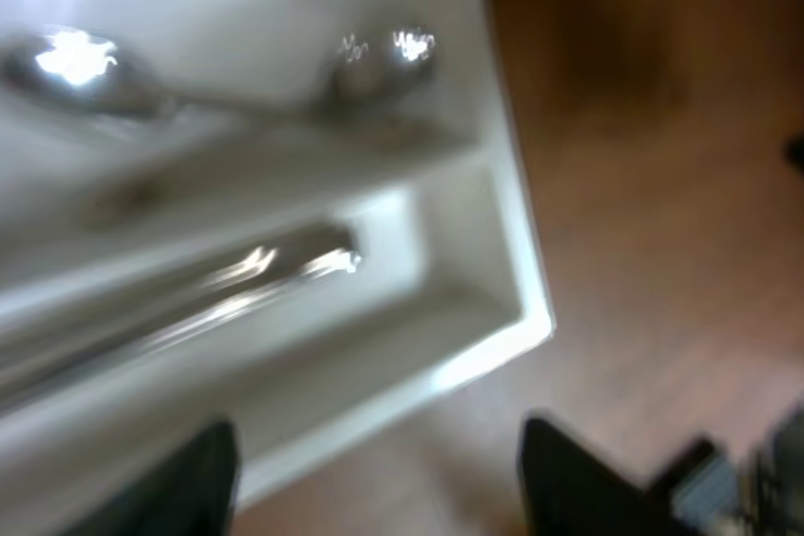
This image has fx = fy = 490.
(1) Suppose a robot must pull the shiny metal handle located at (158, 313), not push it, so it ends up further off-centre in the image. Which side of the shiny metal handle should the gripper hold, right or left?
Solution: Left
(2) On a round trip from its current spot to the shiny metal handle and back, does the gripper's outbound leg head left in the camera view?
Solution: Yes
